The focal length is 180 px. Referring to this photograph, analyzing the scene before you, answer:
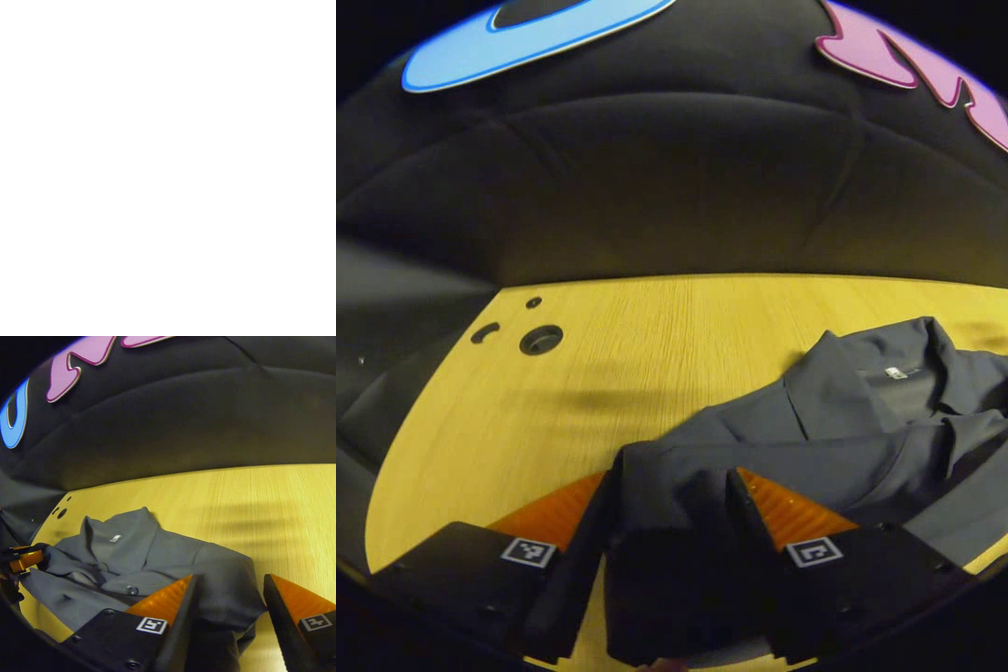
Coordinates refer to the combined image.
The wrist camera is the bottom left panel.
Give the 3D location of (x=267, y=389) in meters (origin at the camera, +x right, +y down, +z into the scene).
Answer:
(0.108, -0.168, 0.146)

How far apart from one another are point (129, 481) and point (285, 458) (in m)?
0.36

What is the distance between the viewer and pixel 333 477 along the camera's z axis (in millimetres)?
192

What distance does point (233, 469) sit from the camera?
309 mm

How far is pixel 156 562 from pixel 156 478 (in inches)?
9.01

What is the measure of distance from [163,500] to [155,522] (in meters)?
0.06

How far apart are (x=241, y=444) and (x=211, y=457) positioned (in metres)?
0.07

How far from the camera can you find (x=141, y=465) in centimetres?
37.4

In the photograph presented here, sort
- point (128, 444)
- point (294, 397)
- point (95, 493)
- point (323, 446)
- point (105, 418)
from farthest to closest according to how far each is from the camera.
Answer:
point (95, 493)
point (128, 444)
point (105, 418)
point (323, 446)
point (294, 397)

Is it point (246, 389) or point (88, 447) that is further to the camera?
point (88, 447)

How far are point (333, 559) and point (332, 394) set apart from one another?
24.7 cm

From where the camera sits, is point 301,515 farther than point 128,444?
No

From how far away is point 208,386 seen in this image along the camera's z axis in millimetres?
173

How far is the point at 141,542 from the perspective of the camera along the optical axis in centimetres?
27.3

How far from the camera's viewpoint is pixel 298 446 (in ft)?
0.67

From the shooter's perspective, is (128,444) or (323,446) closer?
(323,446)

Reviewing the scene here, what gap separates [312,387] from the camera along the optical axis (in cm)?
11.0

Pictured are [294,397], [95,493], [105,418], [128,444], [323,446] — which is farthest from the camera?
[95,493]

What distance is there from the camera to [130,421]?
260 millimetres

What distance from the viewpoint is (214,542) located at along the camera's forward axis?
22.0 cm

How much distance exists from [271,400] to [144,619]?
0.915 feet

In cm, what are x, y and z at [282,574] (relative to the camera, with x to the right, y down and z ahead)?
(11.6, 9.0, 14.2)

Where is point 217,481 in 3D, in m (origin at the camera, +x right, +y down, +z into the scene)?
(0.090, -0.048, 0.306)
